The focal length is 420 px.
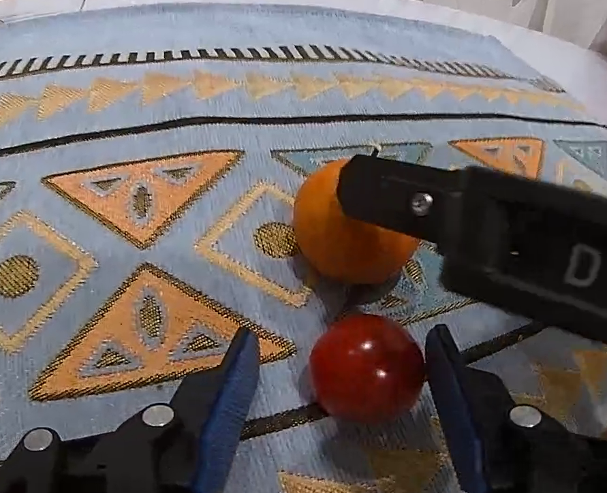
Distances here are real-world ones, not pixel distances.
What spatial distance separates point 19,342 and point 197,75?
155 mm

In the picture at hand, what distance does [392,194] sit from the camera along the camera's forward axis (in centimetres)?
10.4

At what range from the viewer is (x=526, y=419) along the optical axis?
2.80 inches

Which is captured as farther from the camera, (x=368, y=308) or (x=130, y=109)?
(x=130, y=109)

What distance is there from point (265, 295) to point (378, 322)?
4.4 cm

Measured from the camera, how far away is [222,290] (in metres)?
0.141

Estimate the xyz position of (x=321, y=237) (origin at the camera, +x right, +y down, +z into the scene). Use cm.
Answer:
(0.6, -0.3, 13.6)

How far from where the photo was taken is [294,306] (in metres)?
0.144

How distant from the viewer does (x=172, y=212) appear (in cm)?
15.4

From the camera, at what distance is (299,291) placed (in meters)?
0.148

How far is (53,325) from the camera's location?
0.391ft

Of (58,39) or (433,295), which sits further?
(58,39)

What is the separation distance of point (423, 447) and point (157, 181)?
137 mm

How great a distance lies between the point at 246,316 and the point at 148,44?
0.635 feet

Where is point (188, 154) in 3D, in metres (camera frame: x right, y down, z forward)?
(-0.049, -0.038, 0.171)

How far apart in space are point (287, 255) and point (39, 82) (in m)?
0.163

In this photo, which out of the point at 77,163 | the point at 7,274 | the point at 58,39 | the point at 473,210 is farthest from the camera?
the point at 58,39

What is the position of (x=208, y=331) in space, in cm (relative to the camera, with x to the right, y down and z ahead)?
(-3.1, 2.7, 13.1)

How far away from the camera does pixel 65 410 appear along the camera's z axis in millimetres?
105

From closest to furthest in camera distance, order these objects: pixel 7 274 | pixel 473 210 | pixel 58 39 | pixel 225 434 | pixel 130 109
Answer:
1. pixel 473 210
2. pixel 225 434
3. pixel 7 274
4. pixel 130 109
5. pixel 58 39

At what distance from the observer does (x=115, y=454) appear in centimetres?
6.7

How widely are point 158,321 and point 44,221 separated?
6.2cm

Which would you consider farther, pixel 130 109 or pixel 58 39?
pixel 58 39
